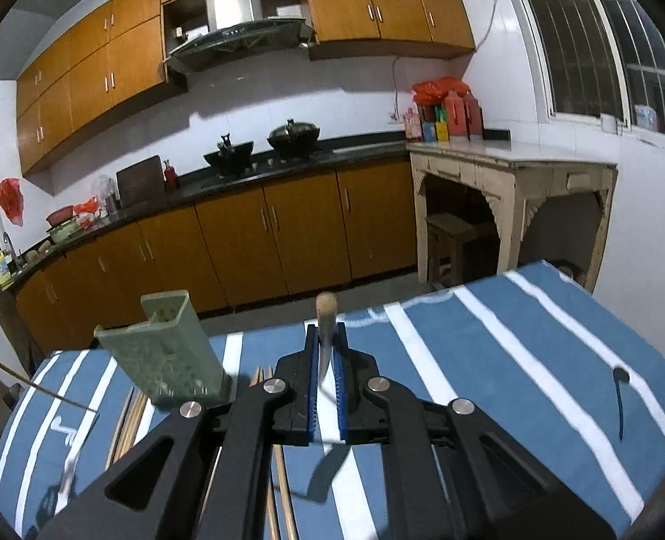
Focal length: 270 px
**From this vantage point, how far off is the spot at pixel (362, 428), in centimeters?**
6.7cm

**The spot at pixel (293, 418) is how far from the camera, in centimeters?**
6.9cm

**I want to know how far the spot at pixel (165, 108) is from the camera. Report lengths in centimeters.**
143.0cm

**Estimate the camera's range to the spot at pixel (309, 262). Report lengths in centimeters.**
153.4cm

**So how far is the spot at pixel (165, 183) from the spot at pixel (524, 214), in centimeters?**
209.8cm

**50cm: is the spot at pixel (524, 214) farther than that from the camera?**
yep

